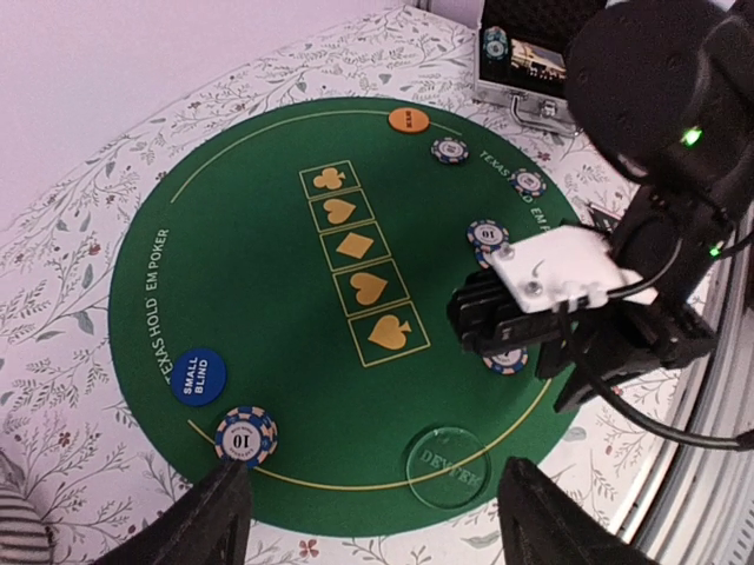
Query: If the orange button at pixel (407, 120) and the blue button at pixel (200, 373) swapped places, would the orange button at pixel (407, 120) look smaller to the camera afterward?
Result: no
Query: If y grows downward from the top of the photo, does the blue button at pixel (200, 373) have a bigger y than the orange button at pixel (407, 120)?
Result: yes
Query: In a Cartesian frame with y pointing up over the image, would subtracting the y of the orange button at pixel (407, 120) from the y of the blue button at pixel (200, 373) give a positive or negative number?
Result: negative
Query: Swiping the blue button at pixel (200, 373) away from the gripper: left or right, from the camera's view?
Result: left
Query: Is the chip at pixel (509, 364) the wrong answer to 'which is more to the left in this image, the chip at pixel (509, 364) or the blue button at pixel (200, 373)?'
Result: yes
